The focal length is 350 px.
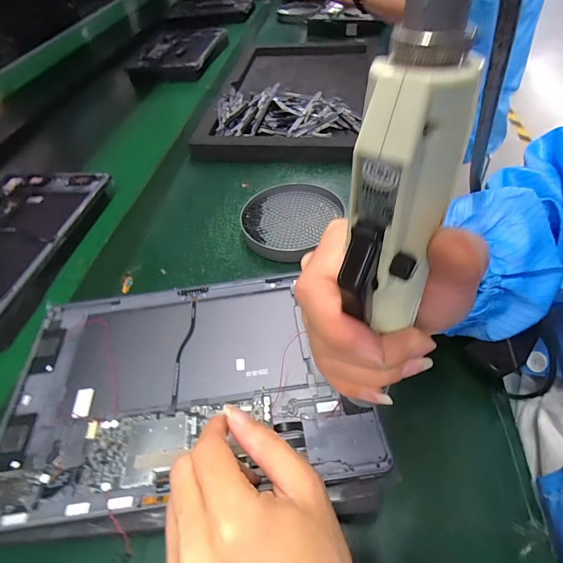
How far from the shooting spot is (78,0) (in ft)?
4.264

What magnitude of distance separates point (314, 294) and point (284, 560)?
0.110 meters

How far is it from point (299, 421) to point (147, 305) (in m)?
0.164

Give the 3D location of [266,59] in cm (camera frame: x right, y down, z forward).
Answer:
(-3.0, -45.5, 71.9)

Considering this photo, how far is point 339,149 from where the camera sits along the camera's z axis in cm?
46.2

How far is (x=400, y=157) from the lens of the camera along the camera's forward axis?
0.095 m

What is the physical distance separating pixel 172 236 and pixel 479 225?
31.0 centimetres

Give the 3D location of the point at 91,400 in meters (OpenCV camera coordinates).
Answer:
(-0.138, 0.086, 0.255)

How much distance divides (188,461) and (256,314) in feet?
0.455

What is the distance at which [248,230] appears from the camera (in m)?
0.387

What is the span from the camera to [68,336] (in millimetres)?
291

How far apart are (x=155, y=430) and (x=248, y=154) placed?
373 mm

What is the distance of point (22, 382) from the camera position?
10.57 inches

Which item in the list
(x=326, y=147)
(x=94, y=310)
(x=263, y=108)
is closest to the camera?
(x=94, y=310)

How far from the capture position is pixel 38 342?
0.291 m

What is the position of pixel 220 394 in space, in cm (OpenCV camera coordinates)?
(-4.4, 8.1, 25.1)

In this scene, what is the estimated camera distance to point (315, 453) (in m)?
0.216

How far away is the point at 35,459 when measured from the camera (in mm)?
228

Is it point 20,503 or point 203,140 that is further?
point 203,140

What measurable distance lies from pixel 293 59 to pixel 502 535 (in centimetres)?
79.9

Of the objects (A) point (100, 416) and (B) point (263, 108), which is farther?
(B) point (263, 108)

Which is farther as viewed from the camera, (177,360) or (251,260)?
(251,260)

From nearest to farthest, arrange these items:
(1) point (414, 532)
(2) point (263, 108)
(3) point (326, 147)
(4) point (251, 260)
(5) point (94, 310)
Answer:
(1) point (414, 532)
(5) point (94, 310)
(4) point (251, 260)
(3) point (326, 147)
(2) point (263, 108)
